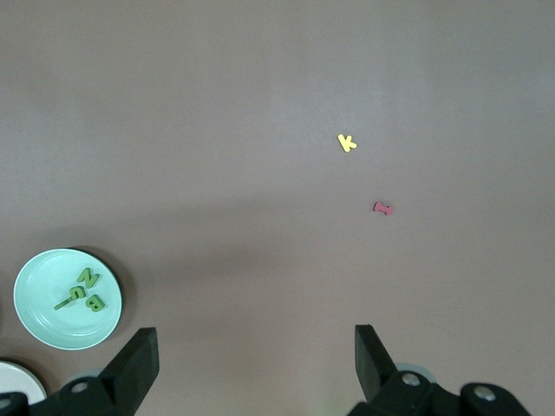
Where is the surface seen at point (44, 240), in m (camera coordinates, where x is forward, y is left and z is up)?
(0.628, 0.443, -0.059)

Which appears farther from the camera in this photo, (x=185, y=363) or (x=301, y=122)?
(x=185, y=363)

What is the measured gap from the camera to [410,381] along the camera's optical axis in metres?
0.10

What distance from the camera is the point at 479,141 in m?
0.60

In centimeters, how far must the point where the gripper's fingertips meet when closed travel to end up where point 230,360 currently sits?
56.3

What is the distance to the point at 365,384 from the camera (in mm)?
131

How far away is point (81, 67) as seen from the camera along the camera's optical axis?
58.1 cm

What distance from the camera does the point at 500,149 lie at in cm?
60.2

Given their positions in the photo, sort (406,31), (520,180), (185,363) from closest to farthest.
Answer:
(406,31)
(520,180)
(185,363)

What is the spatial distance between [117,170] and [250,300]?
34.5 centimetres

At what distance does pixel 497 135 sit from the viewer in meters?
0.60

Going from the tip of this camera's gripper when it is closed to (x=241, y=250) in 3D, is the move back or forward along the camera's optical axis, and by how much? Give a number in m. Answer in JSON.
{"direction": "forward", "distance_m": 0.467}

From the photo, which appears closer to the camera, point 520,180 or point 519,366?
point 520,180

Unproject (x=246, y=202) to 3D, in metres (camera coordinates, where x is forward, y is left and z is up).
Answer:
(0.617, 0.060, 0.013)

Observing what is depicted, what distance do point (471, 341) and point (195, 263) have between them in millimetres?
562

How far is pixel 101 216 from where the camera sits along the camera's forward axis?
2.037 ft

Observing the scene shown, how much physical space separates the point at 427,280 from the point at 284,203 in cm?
31.1

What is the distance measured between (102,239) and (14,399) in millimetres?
589

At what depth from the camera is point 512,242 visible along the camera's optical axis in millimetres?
628

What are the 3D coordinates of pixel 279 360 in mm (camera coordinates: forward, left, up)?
(665, -1, -302)

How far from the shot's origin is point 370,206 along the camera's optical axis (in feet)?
2.03

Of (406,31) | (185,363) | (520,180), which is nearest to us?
(406,31)

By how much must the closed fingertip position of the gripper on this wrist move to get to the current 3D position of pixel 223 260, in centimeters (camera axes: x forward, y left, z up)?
(47.0, 9.5, -3.7)

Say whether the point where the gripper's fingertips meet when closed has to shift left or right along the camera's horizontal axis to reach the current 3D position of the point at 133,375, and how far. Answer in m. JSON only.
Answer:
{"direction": "left", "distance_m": 0.043}

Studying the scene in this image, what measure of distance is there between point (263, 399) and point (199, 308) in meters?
0.23

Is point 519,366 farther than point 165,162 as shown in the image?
Yes

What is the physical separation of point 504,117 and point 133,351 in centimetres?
69.0
